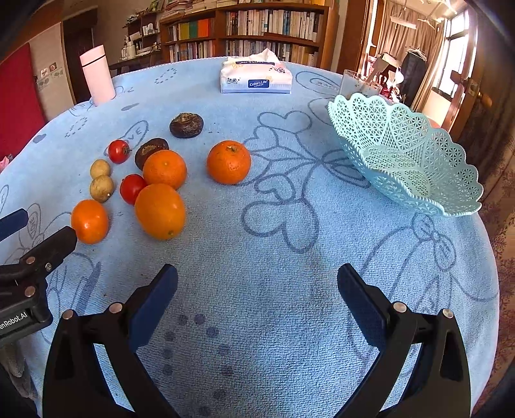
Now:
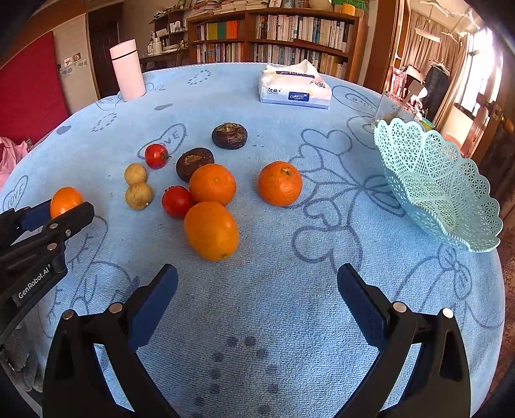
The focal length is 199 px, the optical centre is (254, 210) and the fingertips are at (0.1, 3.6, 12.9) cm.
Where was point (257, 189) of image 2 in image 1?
[207, 170]
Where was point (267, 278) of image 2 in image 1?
[215, 254]
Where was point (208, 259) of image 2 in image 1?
[157, 238]
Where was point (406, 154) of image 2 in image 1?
[371, 128]
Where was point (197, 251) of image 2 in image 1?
[146, 232]
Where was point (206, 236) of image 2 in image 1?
[152, 216]
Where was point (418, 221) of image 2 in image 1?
[385, 190]
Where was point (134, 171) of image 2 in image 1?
[98, 166]
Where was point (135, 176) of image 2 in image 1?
[98, 171]
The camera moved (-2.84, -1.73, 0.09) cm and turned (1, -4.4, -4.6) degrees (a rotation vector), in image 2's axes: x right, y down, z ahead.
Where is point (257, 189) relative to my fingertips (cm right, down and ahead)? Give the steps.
In image 1: (207, 170)
Lens distortion: small
With the camera's turn undone = (207, 170) rotated by (-1, 4.4, 4.6) degrees = (226, 171)
Parallax in x = 226 - 257 = -31 px
Pixels from centre = 226 - 254 = -28 px
Depth = (focal length * move right - pixels from centre * move ahead) / parallax = (199 * (-2.84) - (-28) * 0.09) / (-31) = (-565.16 - (-2.52)) / (-31) = -562.64 / (-31) = 18.1 cm
Right of the camera = (x - centre x) * depth / focal length = (257 - 254) * 18.1 / 199 = 0.3 cm
Down from the camera = (y - centre y) * depth / focal length = (189 - 210) * 18.1 / 199 = -1.9 cm
Offset = (right, down, depth) - fingertips = (0.3, -1.9, 18.1) - (0.1, 3.6, 12.9) = (0.2, -5.5, 5.2) cm
Is that point where the fingertips would close? no
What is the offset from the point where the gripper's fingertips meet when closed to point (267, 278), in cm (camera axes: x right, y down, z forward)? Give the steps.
In image 1: (215, 254)
Lens distortion: small
With the camera's turn undone = (215, 254) rotated by (-1, 4.4, 4.6) degrees = (227, 254)
Parallax in x = 227 - 267 = -40 px
Pixels from centre = 227 - 254 = -27 px
Depth = (focal length * move right - pixels from centre * move ahead) / parallax = (199 * (-2.84) - (-27) * 0.09) / (-40) = (-565.16 - (-2.43)) / (-40) = -562.73 / (-40) = 14.1 cm
Right of the camera ~ 0.9 cm
Down from the camera ~ 5.1 cm
Offset = (right, down, depth) - fingertips = (0.9, 5.1, 14.1) - (0.1, 3.6, 12.9) = (0.8, 1.5, 1.2) cm
Is that point where the fingertips would close? maybe
